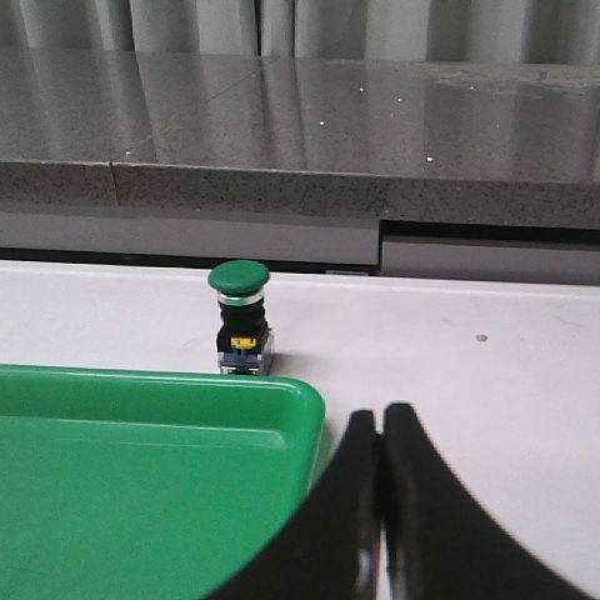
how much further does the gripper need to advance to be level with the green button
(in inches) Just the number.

10.4

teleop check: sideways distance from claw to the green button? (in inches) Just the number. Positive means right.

-3.6

